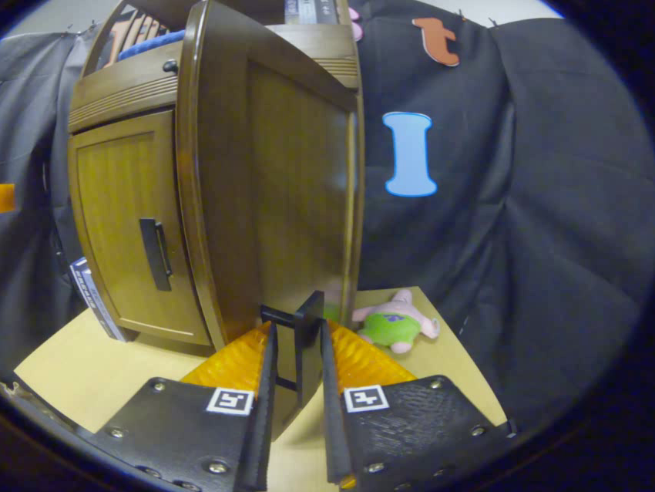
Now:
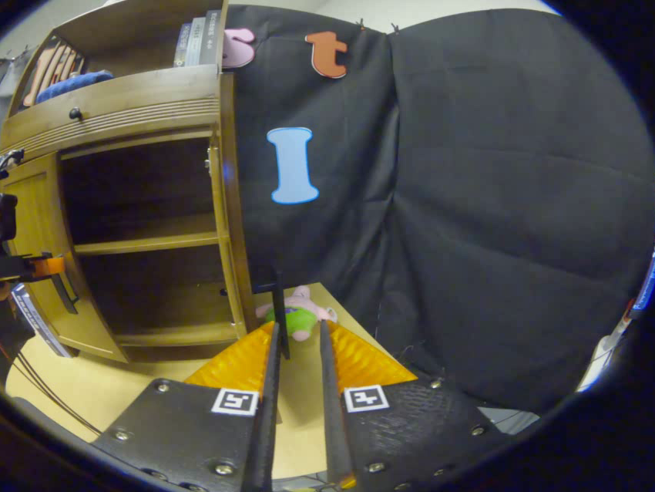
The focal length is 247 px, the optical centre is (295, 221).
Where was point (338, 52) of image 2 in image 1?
[448, 40]
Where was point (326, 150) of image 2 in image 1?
[446, 142]
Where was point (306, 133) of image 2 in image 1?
[425, 120]
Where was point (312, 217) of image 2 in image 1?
[425, 213]
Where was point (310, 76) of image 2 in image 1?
[425, 61]
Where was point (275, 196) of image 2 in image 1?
[389, 186]
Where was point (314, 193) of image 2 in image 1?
[431, 187]
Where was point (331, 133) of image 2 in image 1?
[451, 123]
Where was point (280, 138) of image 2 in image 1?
[398, 123]
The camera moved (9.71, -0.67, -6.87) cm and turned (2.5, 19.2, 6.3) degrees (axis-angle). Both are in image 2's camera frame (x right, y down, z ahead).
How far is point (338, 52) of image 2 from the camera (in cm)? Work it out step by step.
Match in image 1: (448, 40)
Lens distortion: too large to triangulate
Depth ≈ 79.5 cm
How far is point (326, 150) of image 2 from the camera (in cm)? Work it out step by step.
Match in image 1: (446, 142)
Lens distortion: too large to triangulate
Depth ≈ 86.4 cm
